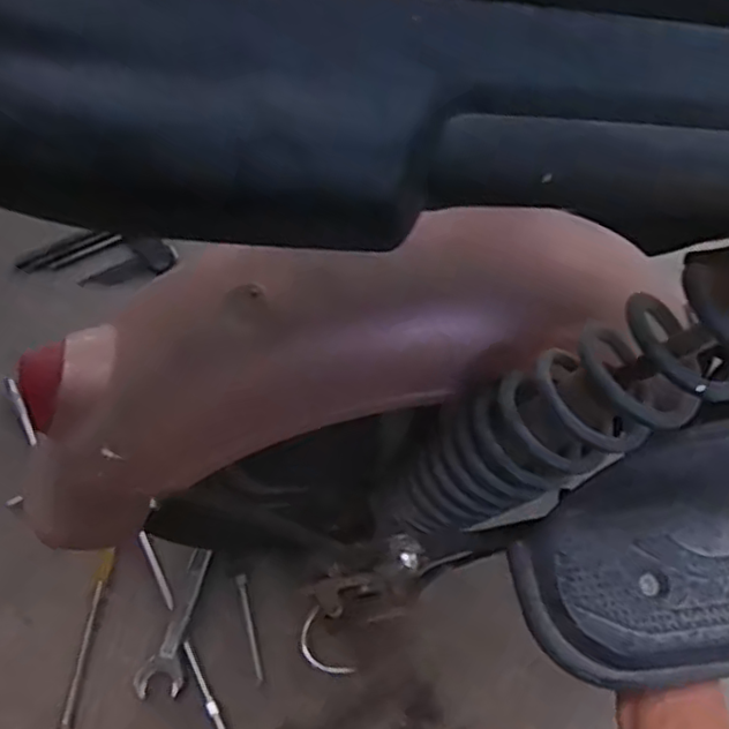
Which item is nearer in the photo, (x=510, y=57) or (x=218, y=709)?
(x=510, y=57)

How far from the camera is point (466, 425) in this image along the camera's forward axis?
33.2 cm

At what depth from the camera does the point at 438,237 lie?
0.33 meters

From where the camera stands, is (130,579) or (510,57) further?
(130,579)

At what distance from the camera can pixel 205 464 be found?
13.80 inches

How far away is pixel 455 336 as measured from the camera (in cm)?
32.5

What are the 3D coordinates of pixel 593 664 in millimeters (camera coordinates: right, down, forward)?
(121, 159, 388)

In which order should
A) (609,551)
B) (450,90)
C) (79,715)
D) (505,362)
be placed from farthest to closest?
(79,715) → (609,551) → (505,362) → (450,90)

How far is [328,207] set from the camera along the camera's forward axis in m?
0.14

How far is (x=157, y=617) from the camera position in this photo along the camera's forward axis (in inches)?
24.81

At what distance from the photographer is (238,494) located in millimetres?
453

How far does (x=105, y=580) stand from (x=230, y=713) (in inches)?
6.12

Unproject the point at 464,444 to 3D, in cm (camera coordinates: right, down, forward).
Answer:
(4.5, 3.6, 33.0)

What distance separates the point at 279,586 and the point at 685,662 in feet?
1.21

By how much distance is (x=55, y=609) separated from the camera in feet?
2.06

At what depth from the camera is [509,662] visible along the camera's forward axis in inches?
26.03

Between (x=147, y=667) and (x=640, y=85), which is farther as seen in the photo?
(x=147, y=667)

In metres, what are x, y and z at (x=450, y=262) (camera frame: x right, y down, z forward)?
(0.038, -0.046, 0.328)

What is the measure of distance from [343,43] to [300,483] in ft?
1.19

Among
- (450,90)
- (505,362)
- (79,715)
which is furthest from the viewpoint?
(79,715)

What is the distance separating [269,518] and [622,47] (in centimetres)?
39.1

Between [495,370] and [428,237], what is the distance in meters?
0.07
